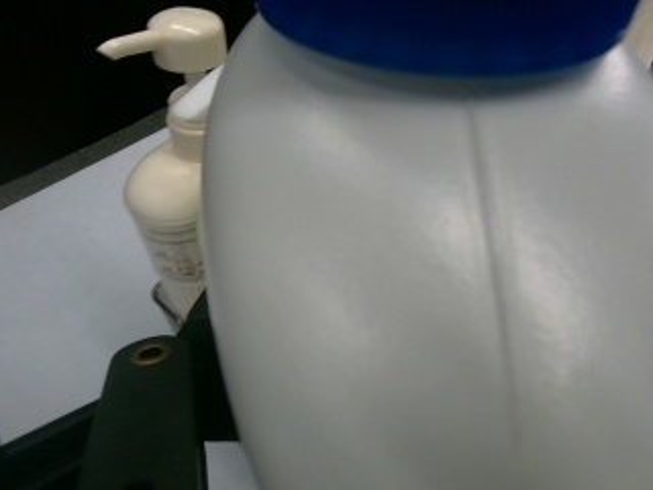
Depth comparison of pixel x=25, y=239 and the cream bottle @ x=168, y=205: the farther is pixel x=25, y=239.
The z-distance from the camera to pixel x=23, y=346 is 14 inches.
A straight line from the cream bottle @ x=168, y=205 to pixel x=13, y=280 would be 11 inches long.
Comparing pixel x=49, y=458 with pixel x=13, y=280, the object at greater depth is pixel x=13, y=280.
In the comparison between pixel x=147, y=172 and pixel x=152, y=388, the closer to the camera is pixel x=152, y=388.
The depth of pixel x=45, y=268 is 17 inches.
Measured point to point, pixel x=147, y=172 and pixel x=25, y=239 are 11 inches apart.
